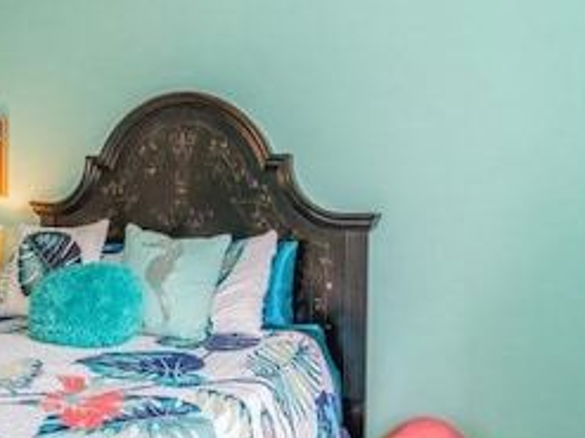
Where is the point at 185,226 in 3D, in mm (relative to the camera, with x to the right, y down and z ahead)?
(-469, 30, 2962)

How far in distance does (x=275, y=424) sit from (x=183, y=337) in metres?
0.57

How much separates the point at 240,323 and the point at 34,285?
2.85ft

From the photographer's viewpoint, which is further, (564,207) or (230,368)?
(564,207)

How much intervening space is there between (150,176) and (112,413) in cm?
153

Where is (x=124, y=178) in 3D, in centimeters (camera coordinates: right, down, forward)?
(-77, -18, 307)

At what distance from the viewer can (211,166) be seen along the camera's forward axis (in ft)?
9.57

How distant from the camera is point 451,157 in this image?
269 centimetres

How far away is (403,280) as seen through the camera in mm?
2754

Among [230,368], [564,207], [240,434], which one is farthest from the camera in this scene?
[564,207]

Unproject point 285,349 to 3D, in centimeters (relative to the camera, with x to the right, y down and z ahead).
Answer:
(-4, 43, 238)

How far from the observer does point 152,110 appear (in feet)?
9.92

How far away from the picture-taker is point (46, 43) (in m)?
3.35

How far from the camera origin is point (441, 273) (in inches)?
107

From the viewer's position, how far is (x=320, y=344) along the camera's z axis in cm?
265

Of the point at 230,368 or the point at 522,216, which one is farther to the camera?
the point at 522,216

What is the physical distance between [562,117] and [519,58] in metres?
0.25

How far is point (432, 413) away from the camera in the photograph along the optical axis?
2739 millimetres

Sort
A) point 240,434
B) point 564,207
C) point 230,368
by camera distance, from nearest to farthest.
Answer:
point 240,434, point 230,368, point 564,207

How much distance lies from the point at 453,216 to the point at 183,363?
115 cm

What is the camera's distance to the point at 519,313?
263 cm

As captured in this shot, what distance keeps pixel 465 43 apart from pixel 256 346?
132 cm
